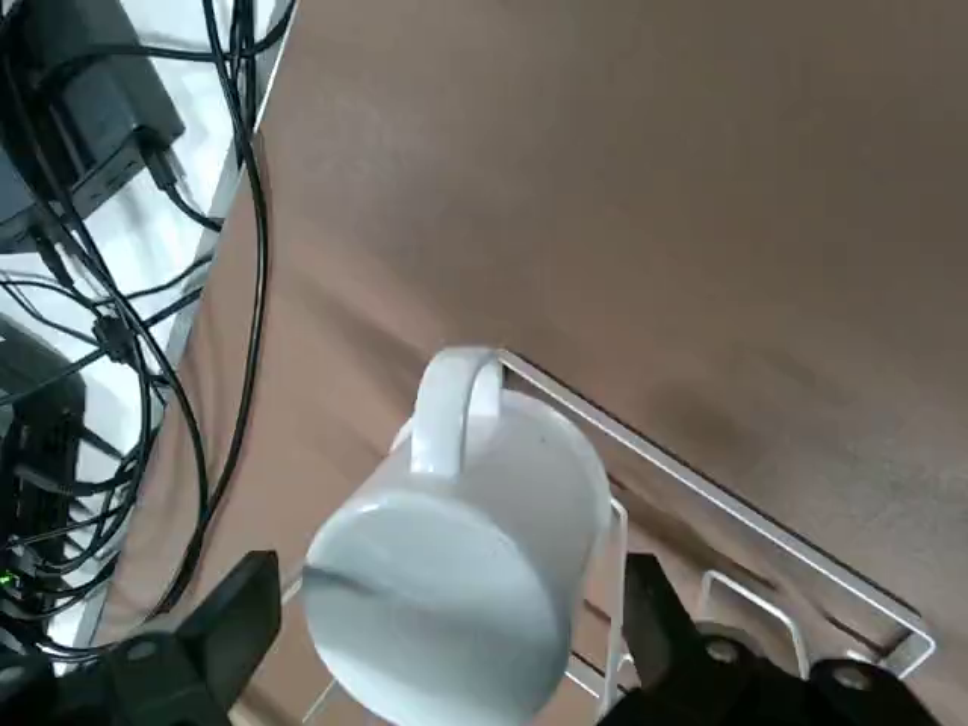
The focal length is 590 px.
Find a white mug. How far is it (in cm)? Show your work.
Location: (445, 575)
Endpoints: (363, 485), (570, 622)
Span in pixels = sqrt((570 - 363)^2 + (622 - 485)^2) = 248 px
Physical span ≈ 5.6 cm
Distance = focal length * physical span / span in pixels = 590 * 5.6 / 248 = 13.3 cm
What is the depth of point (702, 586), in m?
0.284
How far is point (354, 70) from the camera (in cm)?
27.9
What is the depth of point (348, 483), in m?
0.341
